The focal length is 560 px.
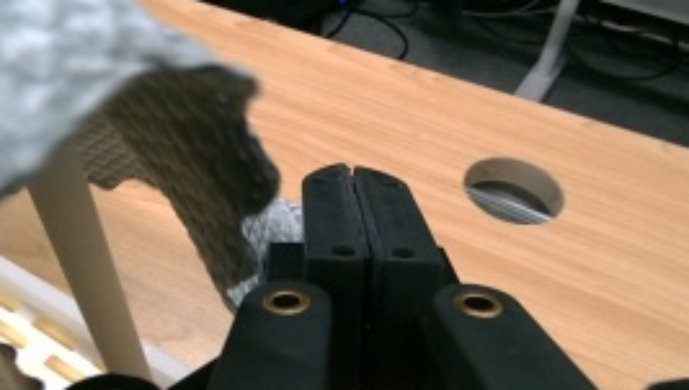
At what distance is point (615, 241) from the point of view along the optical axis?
0.272m

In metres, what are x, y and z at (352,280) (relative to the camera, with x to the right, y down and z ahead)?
(0.001, 0.012, 0.079)

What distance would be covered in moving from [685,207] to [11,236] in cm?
32.6

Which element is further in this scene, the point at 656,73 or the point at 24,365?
the point at 656,73

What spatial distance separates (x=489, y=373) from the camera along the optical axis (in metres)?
0.061

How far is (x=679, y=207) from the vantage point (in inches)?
11.47

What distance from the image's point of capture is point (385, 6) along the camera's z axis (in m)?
1.833

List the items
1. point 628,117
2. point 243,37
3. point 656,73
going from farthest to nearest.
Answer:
point 656,73, point 628,117, point 243,37

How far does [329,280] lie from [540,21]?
6.169 feet

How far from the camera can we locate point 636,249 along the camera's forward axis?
10.60 inches

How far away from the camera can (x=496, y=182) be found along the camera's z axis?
0.307 metres

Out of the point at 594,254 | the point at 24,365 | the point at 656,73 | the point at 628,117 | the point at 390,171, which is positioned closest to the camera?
the point at 24,365

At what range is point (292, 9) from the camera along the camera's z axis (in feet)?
5.067

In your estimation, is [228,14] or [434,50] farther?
[434,50]

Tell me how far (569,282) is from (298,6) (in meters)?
1.441

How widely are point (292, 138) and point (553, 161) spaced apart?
5.59 inches

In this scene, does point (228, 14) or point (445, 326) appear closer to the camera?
point (445, 326)

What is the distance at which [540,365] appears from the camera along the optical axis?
6.2cm

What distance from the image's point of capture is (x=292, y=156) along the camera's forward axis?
0.301 m

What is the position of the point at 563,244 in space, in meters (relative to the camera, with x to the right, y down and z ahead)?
(0.101, 0.023, 0.268)

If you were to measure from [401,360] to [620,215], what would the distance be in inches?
9.44

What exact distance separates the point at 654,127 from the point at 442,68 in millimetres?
545

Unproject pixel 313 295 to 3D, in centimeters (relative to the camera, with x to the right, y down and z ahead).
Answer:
(-0.4, 1.3, 7.2)
